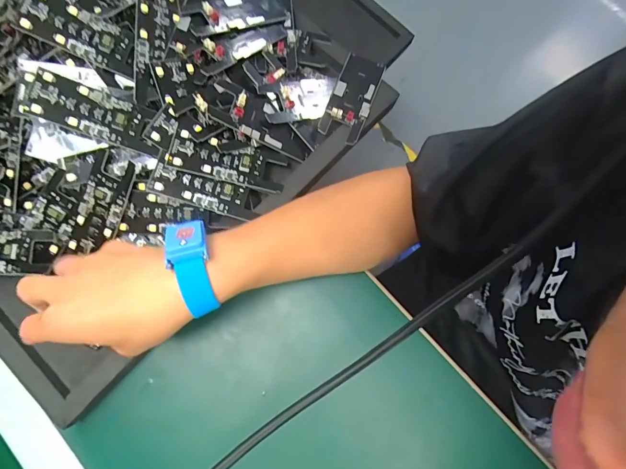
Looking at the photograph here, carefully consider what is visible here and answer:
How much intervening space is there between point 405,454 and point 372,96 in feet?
1.14

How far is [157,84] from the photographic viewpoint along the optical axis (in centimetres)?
33.7

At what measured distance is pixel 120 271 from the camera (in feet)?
0.86

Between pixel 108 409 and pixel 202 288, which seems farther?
pixel 108 409

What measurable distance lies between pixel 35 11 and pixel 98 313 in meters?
0.26

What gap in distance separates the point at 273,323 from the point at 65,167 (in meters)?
0.23

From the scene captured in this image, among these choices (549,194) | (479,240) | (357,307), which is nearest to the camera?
(549,194)

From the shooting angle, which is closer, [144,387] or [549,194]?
[549,194]

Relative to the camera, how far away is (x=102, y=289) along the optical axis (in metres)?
0.26

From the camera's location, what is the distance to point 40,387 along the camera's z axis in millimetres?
320

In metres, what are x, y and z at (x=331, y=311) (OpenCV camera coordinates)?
(0.018, 0.073, 0.358)

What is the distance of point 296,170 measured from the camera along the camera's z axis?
1.214 ft

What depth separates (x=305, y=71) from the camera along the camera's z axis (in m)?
0.40

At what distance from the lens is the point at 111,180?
1.085ft

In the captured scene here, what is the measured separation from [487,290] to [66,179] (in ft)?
1.35

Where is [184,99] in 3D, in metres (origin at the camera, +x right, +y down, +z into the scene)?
(-0.116, -0.122, 0.343)

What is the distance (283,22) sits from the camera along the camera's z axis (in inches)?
15.15

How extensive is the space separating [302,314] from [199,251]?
5.40 inches

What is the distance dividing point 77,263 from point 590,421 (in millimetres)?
311

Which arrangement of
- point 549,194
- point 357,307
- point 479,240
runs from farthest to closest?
point 357,307 > point 479,240 > point 549,194

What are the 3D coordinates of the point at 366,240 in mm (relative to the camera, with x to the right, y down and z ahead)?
(45, 5, 321)

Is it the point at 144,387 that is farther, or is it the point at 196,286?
the point at 144,387

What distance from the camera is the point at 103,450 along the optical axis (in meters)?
0.33
